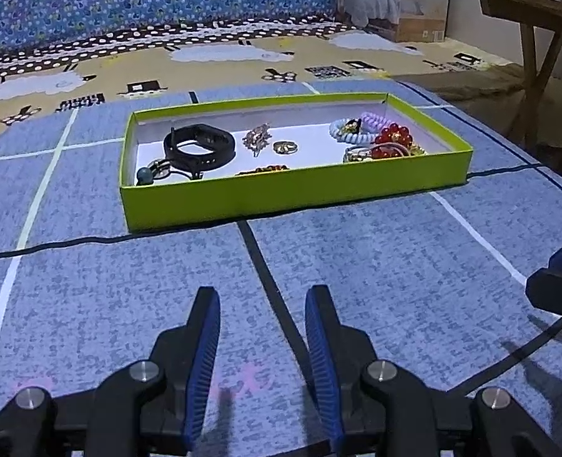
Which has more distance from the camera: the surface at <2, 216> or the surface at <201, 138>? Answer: the surface at <201, 138>
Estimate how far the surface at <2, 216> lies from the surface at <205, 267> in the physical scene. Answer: 180 millimeters
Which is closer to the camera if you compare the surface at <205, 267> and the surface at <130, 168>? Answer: the surface at <205, 267>
